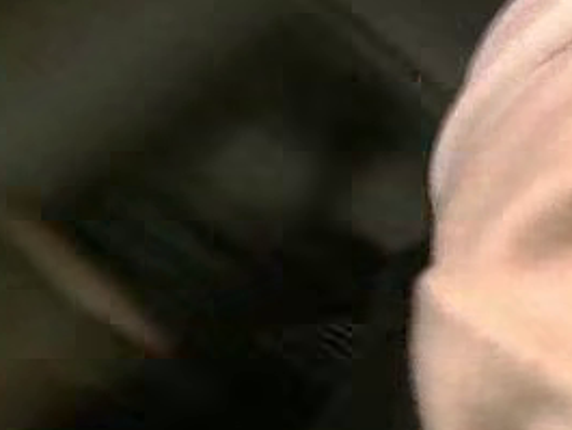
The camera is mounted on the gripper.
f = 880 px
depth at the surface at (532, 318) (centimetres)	5.9
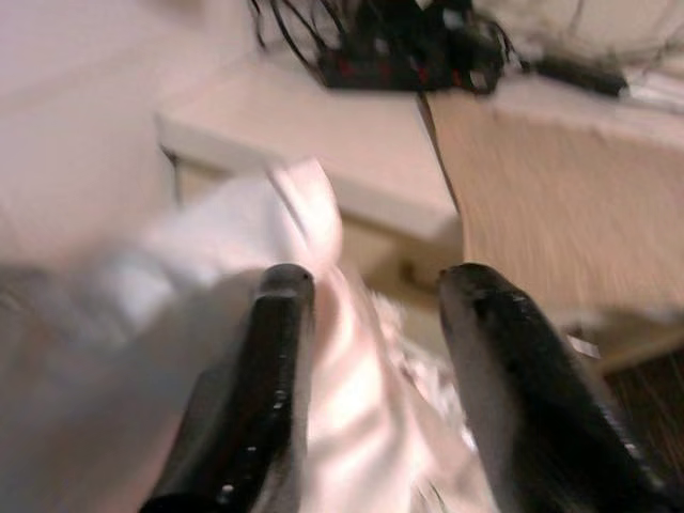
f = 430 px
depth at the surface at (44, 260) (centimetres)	29.2
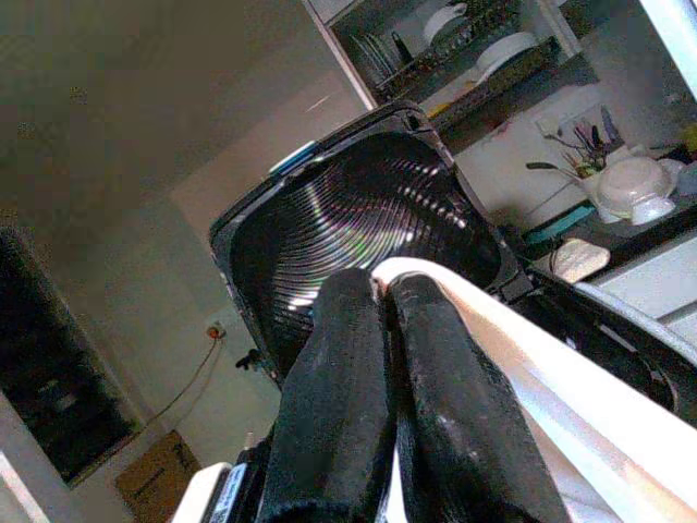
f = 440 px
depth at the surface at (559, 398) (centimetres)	9.8
